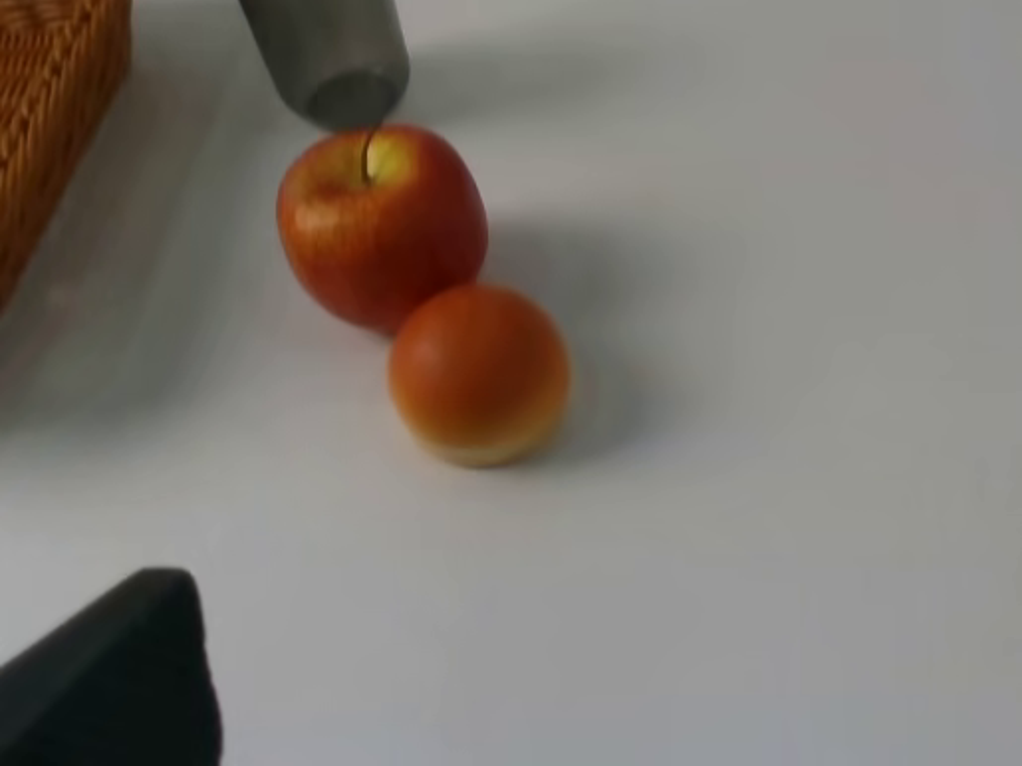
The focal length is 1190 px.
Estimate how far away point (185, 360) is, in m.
0.484
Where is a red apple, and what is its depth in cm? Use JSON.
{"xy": [382, 225], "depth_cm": 43.4}
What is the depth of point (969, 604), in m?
0.388
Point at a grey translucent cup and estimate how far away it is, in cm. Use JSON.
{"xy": [310, 2], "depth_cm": 51.8}
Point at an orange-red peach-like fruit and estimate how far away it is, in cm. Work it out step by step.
Pixel: (479, 372)
Opposite edges: (440, 294), (522, 457)
Size in pixels = √((522 - 440)² + (457 - 294)²) = 182 px
True size ≈ 6.6 cm
Depth = focal length · true size / size in pixels = 1190 · 6.6 / 182 = 43.2 cm
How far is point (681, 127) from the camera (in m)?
0.553
